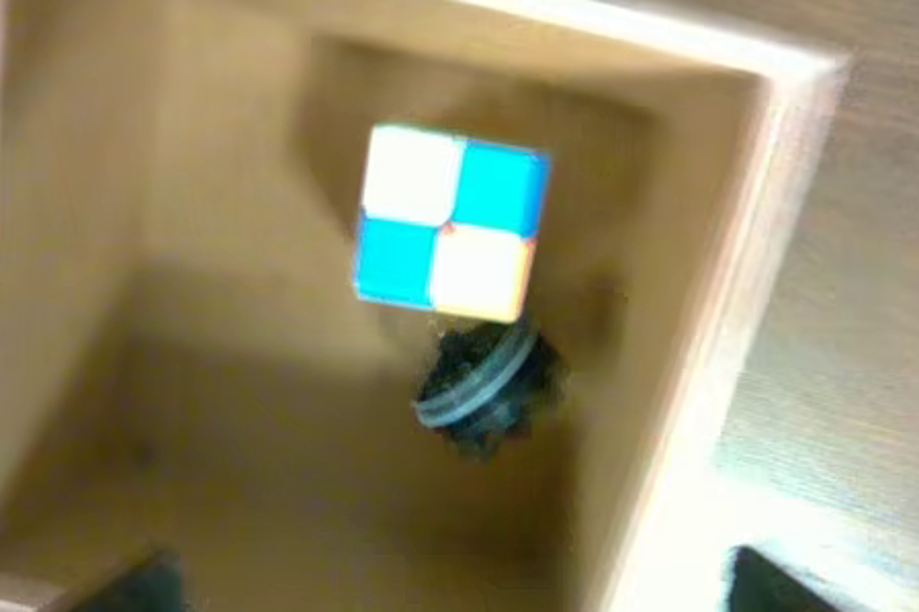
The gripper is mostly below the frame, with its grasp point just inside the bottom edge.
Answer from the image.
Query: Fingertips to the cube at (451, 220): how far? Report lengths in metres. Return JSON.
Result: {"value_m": 0.13}
